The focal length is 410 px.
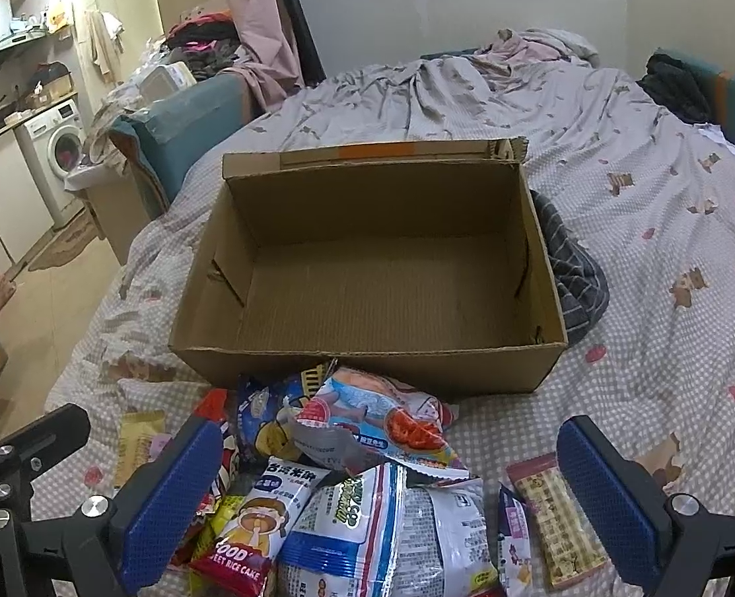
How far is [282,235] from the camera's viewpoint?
0.437 metres

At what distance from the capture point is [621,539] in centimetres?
6.4

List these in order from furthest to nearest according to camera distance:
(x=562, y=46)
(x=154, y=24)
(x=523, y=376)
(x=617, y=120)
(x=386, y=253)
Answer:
1. (x=154, y=24)
2. (x=562, y=46)
3. (x=617, y=120)
4. (x=386, y=253)
5. (x=523, y=376)

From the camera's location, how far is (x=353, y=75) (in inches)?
51.55

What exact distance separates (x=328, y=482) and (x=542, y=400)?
18.6cm

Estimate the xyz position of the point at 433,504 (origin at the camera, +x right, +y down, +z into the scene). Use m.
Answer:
(0.035, 0.112, 0.199)

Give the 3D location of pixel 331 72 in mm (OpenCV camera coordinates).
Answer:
(-165, -960, 1539)

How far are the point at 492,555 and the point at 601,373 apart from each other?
17.8 cm

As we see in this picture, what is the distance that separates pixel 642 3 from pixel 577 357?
1826 millimetres

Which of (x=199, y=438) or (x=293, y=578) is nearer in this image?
(x=199, y=438)

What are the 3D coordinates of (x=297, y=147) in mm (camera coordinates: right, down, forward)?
(-155, -328, 836)

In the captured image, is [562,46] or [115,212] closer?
[115,212]

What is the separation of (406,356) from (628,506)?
192mm

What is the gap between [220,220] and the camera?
1.188ft

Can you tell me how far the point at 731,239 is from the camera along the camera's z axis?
0.387 metres

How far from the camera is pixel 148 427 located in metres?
0.303

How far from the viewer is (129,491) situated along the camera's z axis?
72 millimetres

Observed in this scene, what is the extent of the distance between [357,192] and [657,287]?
332 millimetres

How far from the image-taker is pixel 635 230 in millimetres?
430

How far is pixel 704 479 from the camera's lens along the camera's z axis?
196 mm

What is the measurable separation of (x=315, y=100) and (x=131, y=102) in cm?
53.3

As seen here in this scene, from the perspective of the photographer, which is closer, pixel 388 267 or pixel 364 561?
pixel 364 561

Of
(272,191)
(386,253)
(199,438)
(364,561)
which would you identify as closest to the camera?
(199,438)
